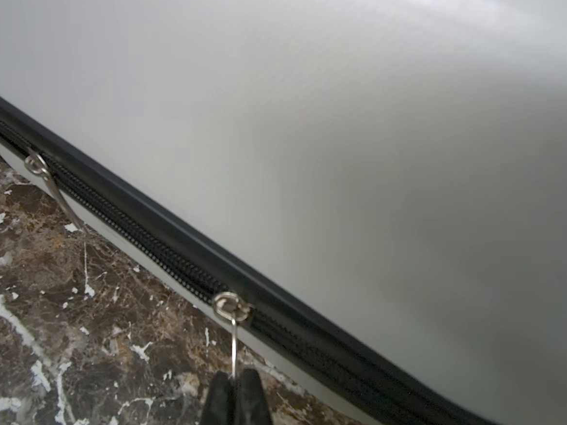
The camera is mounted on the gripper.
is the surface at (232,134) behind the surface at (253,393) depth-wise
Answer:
Nope
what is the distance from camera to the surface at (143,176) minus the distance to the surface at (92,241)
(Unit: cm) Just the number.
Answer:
-14.7
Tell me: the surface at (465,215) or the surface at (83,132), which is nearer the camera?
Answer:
surface at (465,215)
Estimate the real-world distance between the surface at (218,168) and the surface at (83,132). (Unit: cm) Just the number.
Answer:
5.0
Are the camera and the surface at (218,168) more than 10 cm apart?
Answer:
Nope
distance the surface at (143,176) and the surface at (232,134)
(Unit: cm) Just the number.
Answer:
3.7
